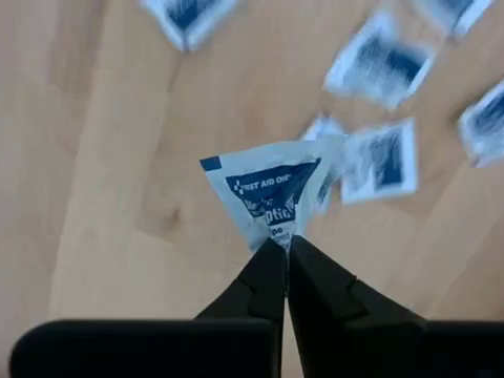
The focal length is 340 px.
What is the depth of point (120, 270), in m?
0.25
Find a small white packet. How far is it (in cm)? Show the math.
Position in the image: (379, 150)
Endpoints: (346, 166), (416, 155)
Span in the image = sqrt((416 - 346)**2 + (166 - 155)**2) = 71 px
Actual span ~ 4.5 cm
Distance = focal length * actual span / span in the image = 340 * 4.5 / 71 = 21.5 cm
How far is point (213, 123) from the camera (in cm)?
20.9
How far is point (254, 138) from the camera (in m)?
0.21
